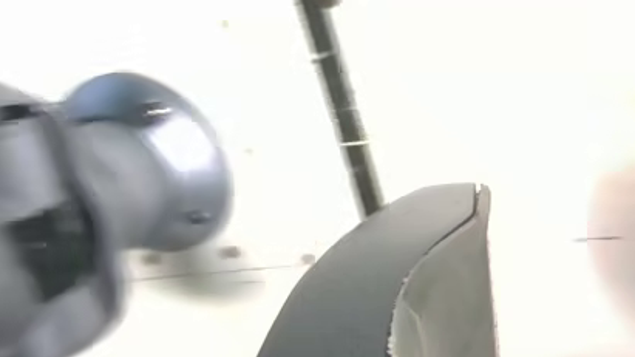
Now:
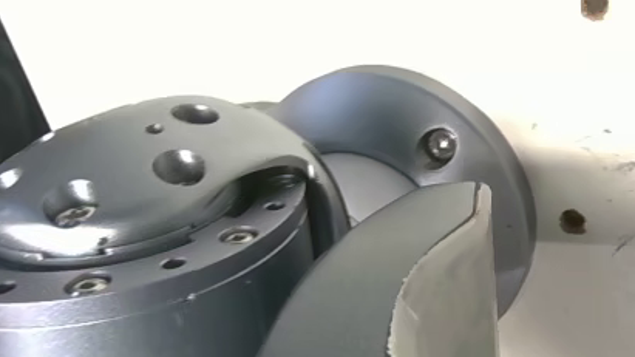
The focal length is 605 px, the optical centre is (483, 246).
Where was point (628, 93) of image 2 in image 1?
[249, 69]
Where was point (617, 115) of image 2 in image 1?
[248, 82]
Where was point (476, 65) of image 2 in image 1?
[168, 63]
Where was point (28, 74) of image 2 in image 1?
out of view
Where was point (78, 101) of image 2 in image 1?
out of view
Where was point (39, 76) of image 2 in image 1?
out of view
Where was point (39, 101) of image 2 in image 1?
out of view
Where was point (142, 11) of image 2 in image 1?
out of view
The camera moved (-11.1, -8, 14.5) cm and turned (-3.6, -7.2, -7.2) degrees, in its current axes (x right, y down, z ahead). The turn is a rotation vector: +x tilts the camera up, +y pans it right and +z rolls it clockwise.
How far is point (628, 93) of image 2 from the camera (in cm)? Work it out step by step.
Same point in image 1: (249, 69)
Lens distortion: small
Corrected for the turn = (249, 69) rotated by (3.6, 7.2, 7.2) degrees = (354, 11)
Parallax in x = 354 − 628 = -274 px
Pixels from centre = 354 − 483 = -129 px
Depth = (focal length × move right − pixels from centre × move ahead) ÷ parallax = (605 × (-11.1) − (-129) × 14.5) ÷ (-274) = (-6715.5 − (-1870.5)) ÷ (-274) = -4845 ÷ (-274) = 17.7 cm
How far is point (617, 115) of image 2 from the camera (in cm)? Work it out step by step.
Same point in image 1: (248, 82)
Lens distortion: small
Corrected for the turn = (248, 82) rotated by (3.6, 7.2, 7.2) degrees = (352, 24)
Parallax in x = 352 − 617 = -265 px
Pixels from centre = 352 − 483 = -131 px
Depth = (focal length × move right − pixels from centre × move ahead) ÷ parallax = (605 × (-11.1) − (-131) × 14.5) ÷ (-265) = (-6715.5 − (-1899.5)) ÷ (-265) = -4816 ÷ (-265) = 18.2 cm
